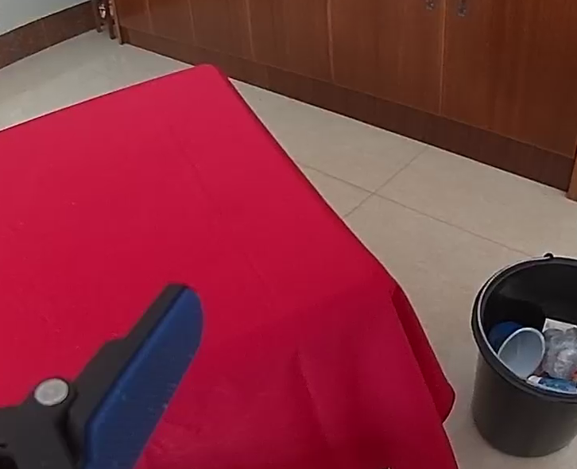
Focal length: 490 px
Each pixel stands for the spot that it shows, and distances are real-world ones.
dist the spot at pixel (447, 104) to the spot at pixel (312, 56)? ~48.2 cm
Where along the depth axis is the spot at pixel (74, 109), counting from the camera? ~67.6 cm
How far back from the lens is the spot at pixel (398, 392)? ~42.1 cm
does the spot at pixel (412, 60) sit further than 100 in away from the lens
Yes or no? No
